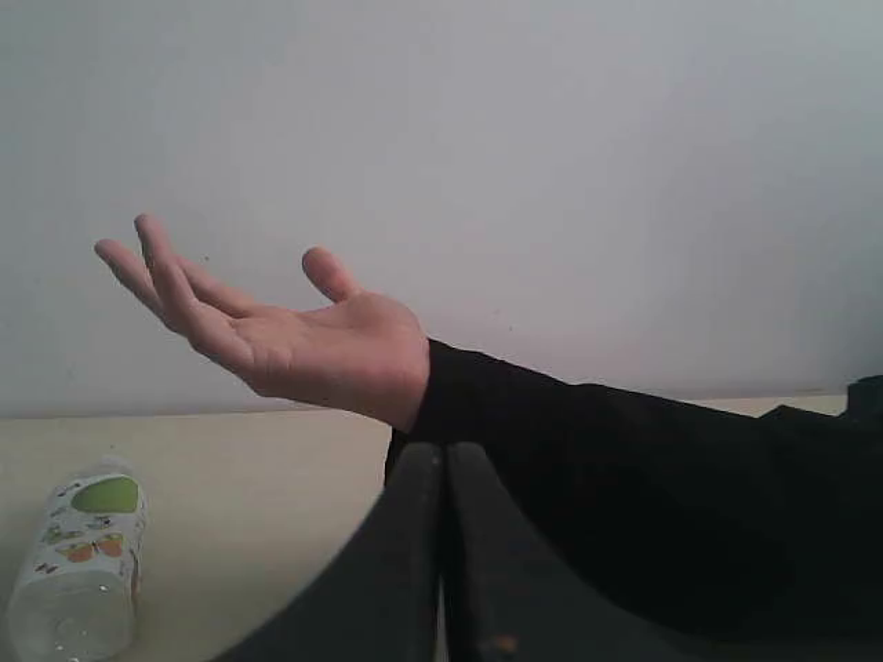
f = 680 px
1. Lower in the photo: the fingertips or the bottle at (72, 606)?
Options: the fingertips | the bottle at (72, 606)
the bottle at (72, 606)
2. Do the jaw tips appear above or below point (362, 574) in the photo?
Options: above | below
above
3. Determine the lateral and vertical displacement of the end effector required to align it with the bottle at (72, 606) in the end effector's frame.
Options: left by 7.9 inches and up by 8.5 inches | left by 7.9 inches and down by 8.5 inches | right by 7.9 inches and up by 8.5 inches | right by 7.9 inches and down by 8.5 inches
left by 7.9 inches and down by 8.5 inches
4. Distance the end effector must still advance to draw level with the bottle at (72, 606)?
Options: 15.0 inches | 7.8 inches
7.8 inches
